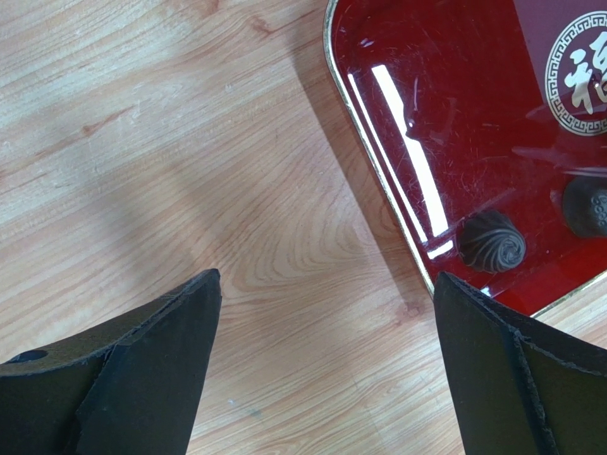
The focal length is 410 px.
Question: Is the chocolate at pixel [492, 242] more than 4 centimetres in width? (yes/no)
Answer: No.

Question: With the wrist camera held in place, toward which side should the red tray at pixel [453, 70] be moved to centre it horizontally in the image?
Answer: Left.

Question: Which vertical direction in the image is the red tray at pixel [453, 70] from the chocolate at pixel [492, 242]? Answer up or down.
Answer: Up.

